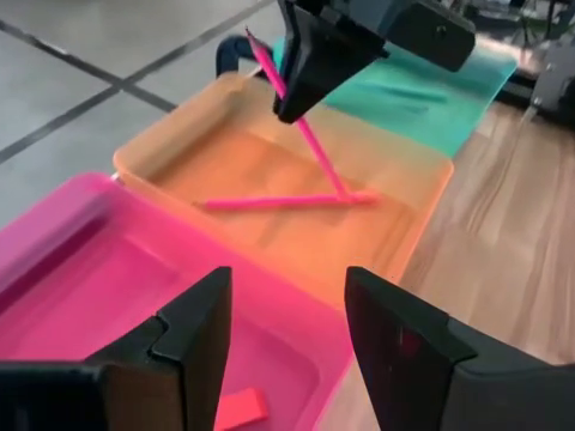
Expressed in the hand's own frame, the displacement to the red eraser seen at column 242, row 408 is 0.023 m left, 0.160 m down and 0.110 m forward.
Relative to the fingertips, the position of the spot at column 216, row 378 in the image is lower.
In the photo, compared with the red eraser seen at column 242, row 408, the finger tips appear higher.
